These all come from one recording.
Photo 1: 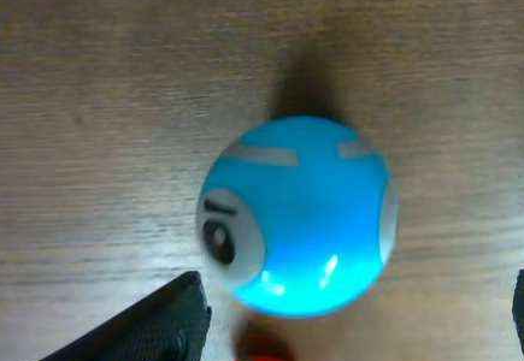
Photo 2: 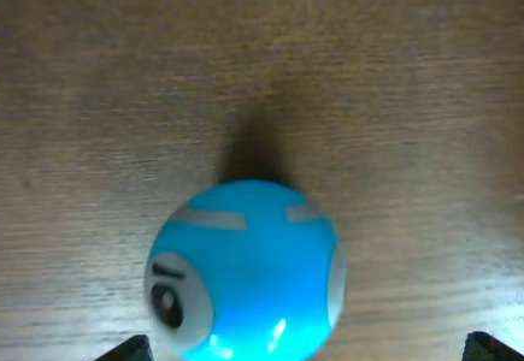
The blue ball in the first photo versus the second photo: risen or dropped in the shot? risen
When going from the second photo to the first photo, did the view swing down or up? down
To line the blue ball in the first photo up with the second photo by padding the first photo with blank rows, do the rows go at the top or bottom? top
